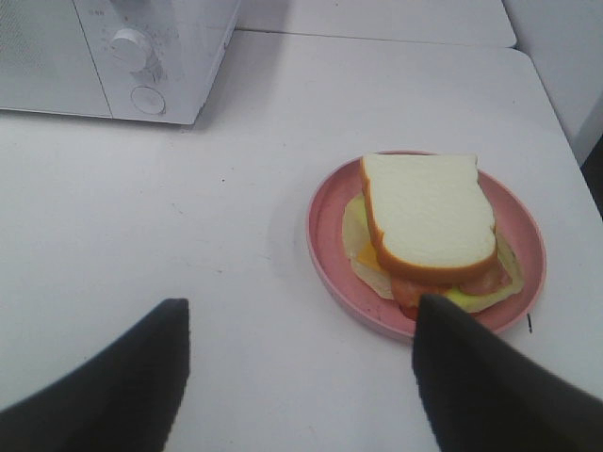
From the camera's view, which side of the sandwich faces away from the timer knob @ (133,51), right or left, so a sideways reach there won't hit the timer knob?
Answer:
Right
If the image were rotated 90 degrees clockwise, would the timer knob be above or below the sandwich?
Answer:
Above
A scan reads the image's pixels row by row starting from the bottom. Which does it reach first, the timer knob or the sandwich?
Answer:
The sandwich
